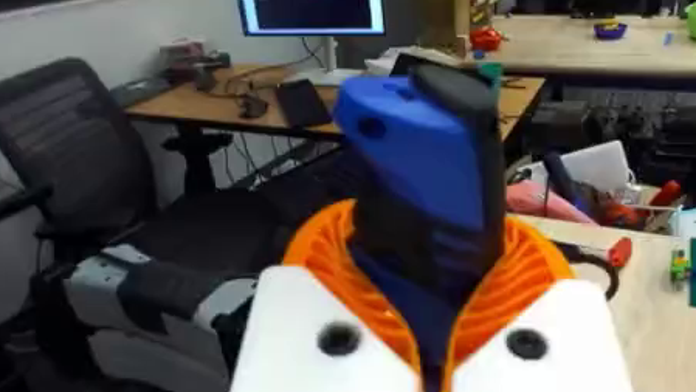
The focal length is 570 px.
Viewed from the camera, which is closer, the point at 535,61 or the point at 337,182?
the point at 337,182

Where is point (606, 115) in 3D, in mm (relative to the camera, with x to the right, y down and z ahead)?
(1335, -418, 2794)

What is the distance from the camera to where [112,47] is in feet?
7.886

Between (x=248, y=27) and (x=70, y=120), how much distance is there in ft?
2.384

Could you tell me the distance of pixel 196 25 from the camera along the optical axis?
276.8 cm

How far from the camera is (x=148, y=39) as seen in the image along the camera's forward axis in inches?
100.12

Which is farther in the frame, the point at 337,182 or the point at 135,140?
the point at 135,140

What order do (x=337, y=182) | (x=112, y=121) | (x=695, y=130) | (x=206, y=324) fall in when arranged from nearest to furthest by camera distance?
(x=206, y=324), (x=337, y=182), (x=112, y=121), (x=695, y=130)

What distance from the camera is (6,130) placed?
159.7 centimetres

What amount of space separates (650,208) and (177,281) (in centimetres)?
83.3

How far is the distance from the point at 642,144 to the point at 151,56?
2299 millimetres

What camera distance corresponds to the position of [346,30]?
198.1 cm

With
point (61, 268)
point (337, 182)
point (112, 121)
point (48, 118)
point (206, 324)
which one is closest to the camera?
point (206, 324)

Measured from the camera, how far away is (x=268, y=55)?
3.221m

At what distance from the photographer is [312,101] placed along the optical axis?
1847 mm

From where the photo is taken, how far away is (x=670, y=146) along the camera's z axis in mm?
2465

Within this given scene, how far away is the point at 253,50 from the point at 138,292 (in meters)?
2.783

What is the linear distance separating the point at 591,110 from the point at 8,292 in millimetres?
2680

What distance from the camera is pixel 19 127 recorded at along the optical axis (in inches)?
64.34

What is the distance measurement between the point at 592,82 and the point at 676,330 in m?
1.576

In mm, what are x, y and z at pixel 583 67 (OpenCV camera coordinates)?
(863, -473, 1991)

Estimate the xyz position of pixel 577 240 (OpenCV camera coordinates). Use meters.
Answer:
(0.348, 0.069, 0.827)

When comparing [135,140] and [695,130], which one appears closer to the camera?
[135,140]
